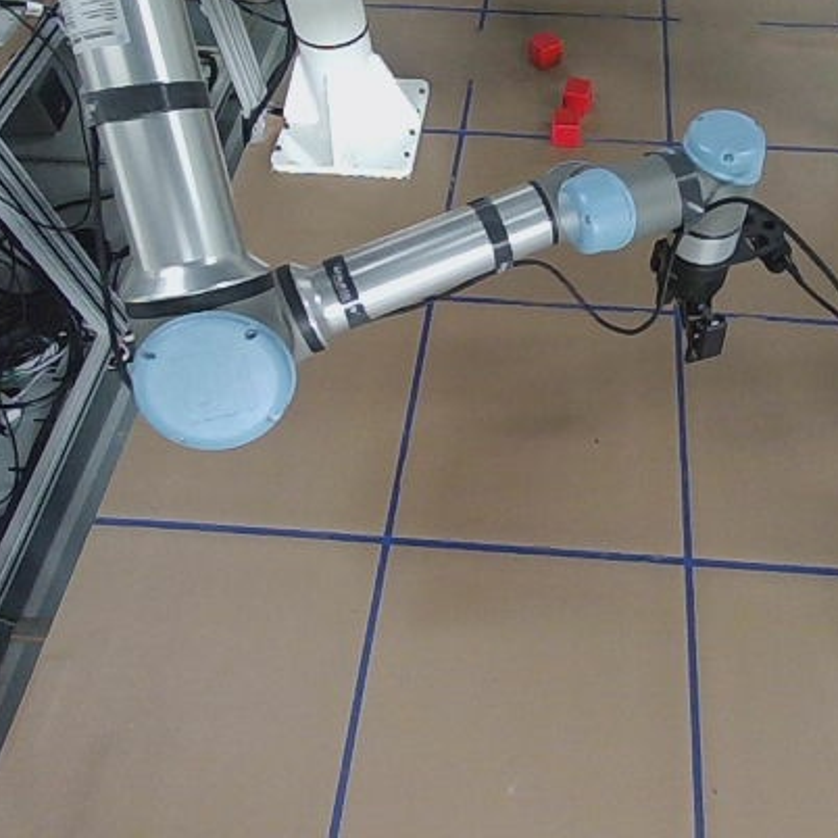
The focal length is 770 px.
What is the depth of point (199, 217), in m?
0.59
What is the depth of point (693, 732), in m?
0.89
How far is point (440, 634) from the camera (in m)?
0.95
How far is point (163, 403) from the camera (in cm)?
58.6
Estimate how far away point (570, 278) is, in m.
1.28
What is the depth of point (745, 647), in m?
0.95
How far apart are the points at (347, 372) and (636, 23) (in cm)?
103.2
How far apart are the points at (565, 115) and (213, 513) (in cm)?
90.5
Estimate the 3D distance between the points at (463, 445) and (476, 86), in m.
0.80
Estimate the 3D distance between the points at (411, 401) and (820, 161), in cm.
88.5
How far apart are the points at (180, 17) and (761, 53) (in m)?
1.34
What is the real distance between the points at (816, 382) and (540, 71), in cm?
84.3
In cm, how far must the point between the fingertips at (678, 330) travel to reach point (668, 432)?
20.3
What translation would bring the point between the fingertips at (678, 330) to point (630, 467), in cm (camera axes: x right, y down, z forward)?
-4.7, 19.5, 10.7
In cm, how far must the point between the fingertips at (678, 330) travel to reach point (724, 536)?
28.9
